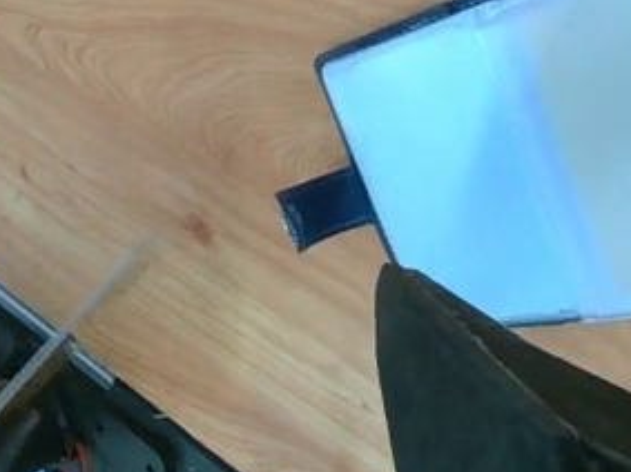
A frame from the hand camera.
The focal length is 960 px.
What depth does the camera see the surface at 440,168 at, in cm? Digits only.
30.4

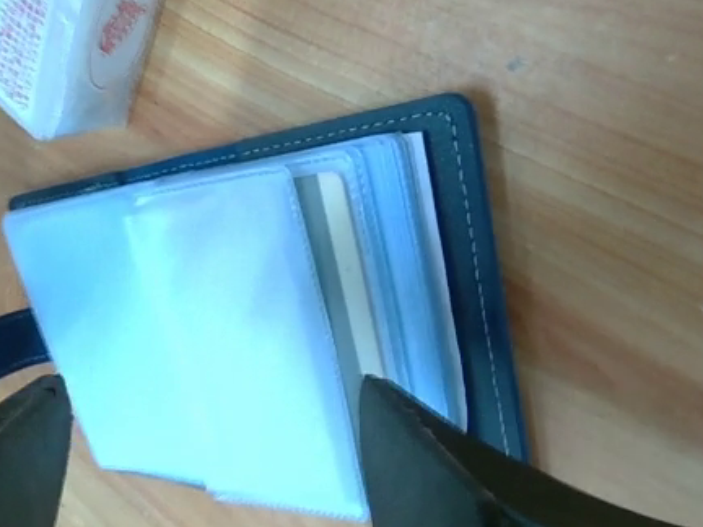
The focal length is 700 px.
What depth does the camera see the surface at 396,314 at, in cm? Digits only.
15.7

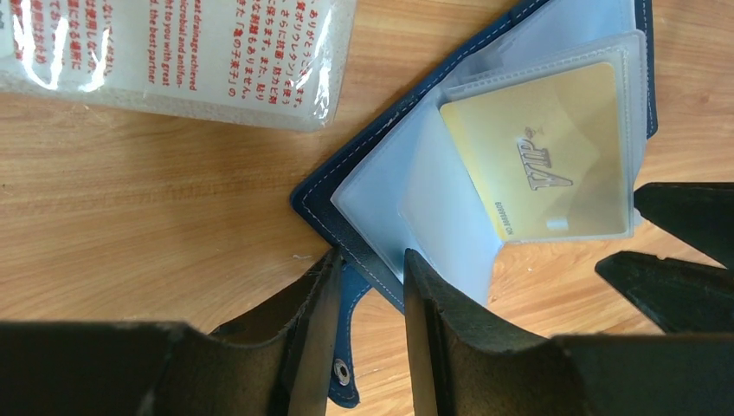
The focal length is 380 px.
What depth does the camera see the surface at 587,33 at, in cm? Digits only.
14.5

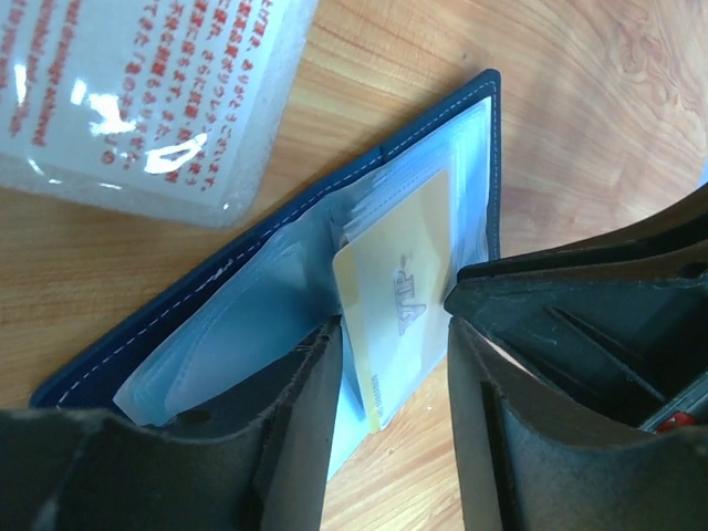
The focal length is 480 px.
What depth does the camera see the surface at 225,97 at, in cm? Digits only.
7.5

